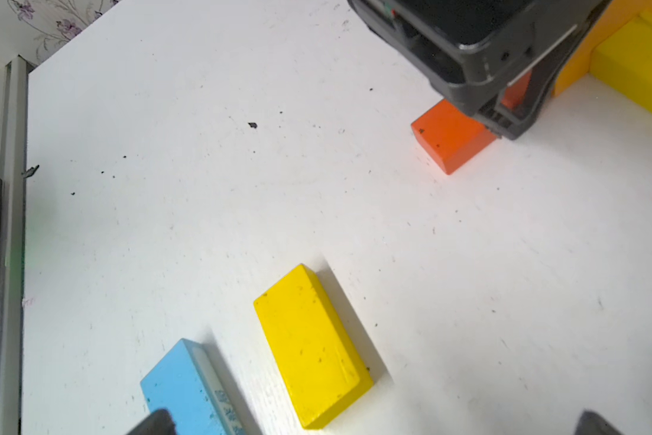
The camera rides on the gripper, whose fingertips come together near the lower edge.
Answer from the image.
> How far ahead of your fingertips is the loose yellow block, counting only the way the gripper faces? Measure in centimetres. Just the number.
6.4
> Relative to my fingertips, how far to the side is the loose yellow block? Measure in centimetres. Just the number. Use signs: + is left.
+2.3
